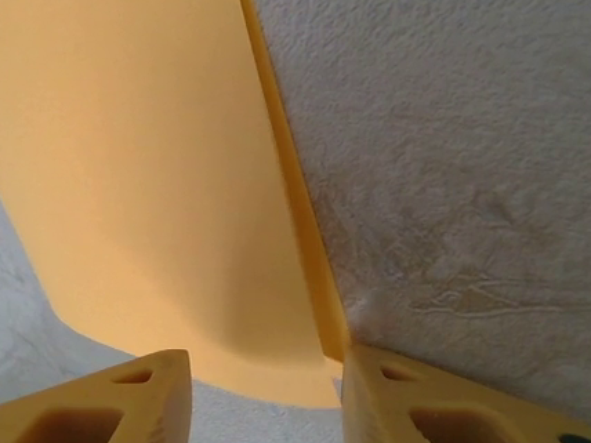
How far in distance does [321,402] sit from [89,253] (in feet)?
0.22

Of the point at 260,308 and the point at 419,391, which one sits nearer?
the point at 419,391

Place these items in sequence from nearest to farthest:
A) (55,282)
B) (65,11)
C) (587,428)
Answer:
(587,428), (65,11), (55,282)

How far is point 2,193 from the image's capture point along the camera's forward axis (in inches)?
5.79

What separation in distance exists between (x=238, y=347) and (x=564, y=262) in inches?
2.70

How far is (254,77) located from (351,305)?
0.131 ft

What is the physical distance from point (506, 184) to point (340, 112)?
0.073ft

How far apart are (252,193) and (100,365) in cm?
11.2

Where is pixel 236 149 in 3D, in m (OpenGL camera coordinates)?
(-0.009, 0.011, -0.085)

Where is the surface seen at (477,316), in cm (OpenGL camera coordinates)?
(2.5, -1.3, -7.7)

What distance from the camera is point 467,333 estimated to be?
0.08 metres

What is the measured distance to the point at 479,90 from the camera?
0.06 m

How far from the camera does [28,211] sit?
0.468ft

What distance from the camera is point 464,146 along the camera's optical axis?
0.211ft

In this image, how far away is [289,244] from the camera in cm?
8.9

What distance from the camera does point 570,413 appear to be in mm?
77

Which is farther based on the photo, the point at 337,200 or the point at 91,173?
the point at 91,173

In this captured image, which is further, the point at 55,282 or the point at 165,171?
the point at 55,282

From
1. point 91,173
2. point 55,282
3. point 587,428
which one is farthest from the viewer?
point 55,282

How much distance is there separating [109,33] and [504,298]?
0.240ft

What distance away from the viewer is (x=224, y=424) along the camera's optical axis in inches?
5.59

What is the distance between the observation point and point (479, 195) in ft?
0.22

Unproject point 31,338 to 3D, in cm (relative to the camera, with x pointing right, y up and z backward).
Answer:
(-9.9, -4.4, -20.1)
